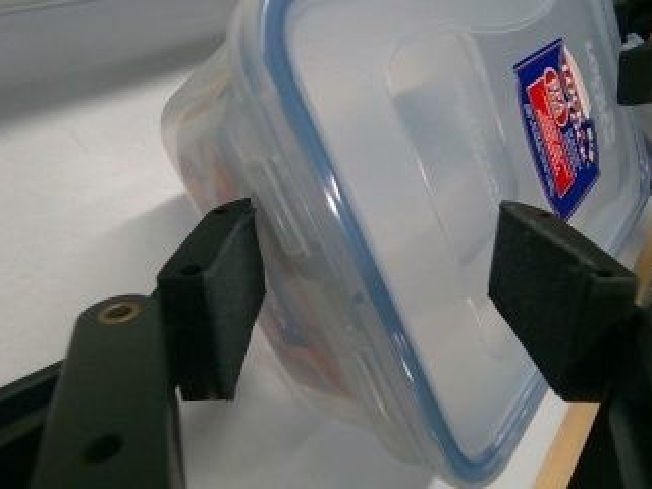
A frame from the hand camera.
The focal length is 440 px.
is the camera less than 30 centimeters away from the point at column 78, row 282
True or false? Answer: true
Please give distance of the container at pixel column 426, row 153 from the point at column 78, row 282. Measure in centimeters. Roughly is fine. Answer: 11 centimeters
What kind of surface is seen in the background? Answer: It is a plain, smooth white surface.
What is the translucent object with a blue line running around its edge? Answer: A plastic food container
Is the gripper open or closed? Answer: The gripper is open, with its two black fingers spread apart.
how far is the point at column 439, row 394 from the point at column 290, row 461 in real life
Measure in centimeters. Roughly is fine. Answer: 6 centimeters
